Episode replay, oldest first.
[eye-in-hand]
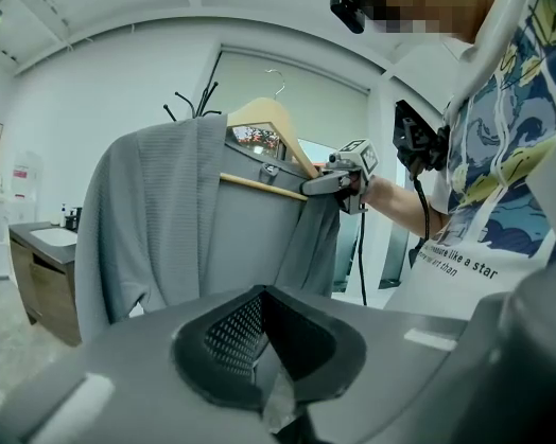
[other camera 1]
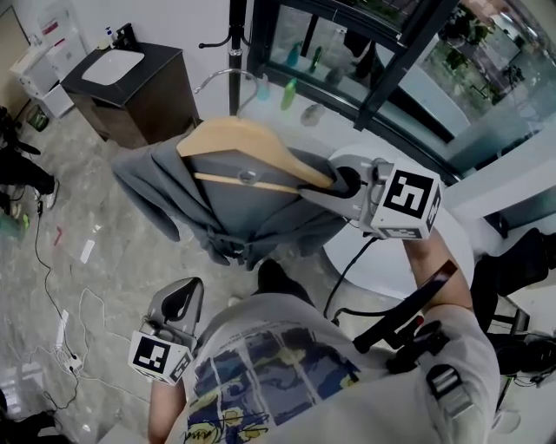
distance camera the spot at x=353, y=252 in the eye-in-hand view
1.68 meters
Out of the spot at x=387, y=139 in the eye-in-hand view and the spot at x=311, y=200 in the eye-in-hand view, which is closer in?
the spot at x=311, y=200 in the eye-in-hand view
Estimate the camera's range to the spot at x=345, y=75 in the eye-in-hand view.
1.19 meters
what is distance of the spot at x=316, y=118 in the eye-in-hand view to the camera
1.22 meters
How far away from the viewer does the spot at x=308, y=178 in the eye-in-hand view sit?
0.31 meters
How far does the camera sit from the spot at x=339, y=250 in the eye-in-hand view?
1.65 meters
